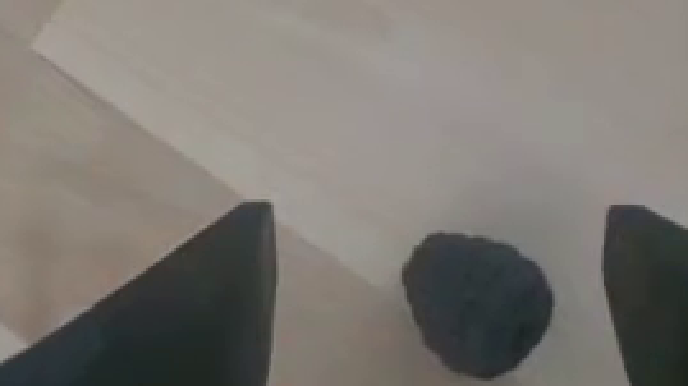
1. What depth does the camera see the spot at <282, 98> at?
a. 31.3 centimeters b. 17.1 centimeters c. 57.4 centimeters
b.
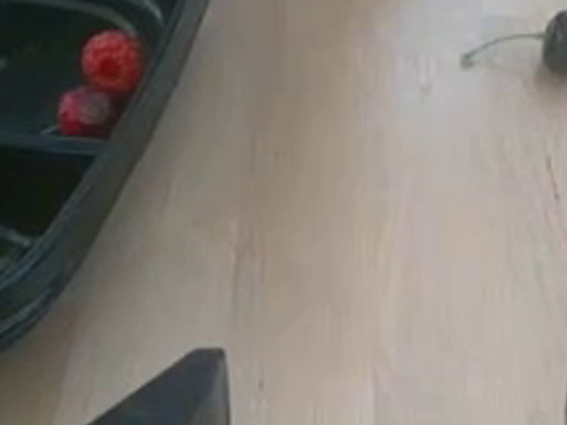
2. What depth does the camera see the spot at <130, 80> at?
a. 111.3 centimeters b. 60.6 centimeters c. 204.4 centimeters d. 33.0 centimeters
d.
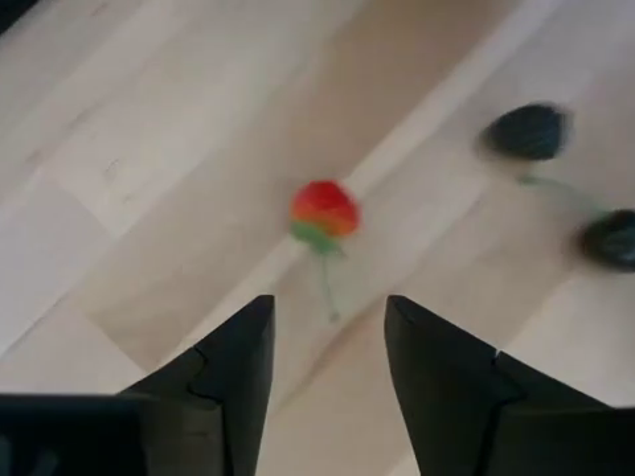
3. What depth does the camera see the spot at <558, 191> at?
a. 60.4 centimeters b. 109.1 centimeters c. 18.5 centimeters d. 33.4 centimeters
c.
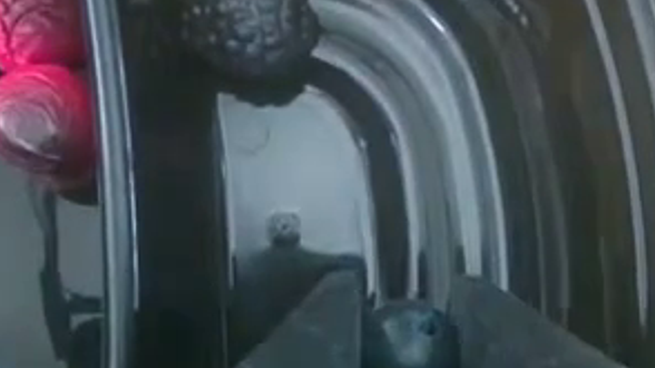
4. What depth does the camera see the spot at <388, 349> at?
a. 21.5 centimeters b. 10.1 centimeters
b.
